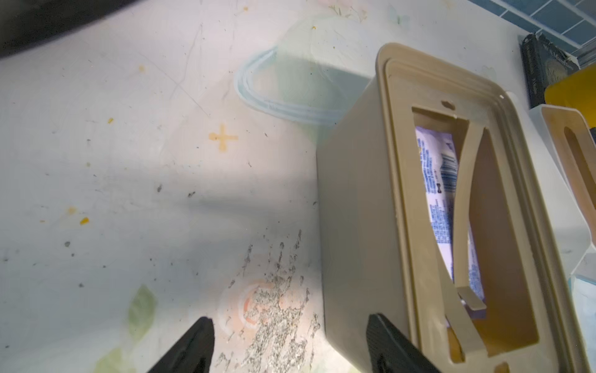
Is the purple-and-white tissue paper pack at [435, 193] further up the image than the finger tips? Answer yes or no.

Yes

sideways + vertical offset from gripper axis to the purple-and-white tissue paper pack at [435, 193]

3.8 in right, 1.1 in up

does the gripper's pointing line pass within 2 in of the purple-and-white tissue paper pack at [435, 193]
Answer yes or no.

No

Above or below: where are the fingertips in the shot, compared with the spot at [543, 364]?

Above

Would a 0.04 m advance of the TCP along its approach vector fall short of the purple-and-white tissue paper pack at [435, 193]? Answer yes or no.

Yes

